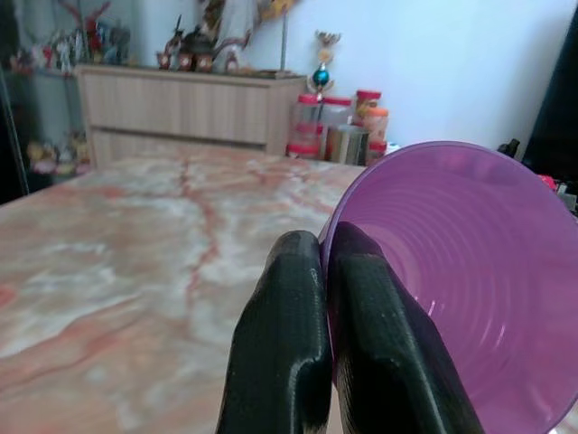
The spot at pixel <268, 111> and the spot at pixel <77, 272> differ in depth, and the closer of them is the spot at pixel <77, 272>.
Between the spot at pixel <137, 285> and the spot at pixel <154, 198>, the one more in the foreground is the spot at pixel <137, 285>.
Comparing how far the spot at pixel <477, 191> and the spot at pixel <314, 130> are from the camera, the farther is the spot at pixel <314, 130>.
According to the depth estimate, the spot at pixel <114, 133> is 1123 millimetres from the camera.
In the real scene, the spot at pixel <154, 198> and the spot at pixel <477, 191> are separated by 532 millimetres, point to point.
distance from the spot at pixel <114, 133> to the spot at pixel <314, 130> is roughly 651 millimetres
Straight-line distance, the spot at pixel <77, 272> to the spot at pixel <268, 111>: 738 millimetres.
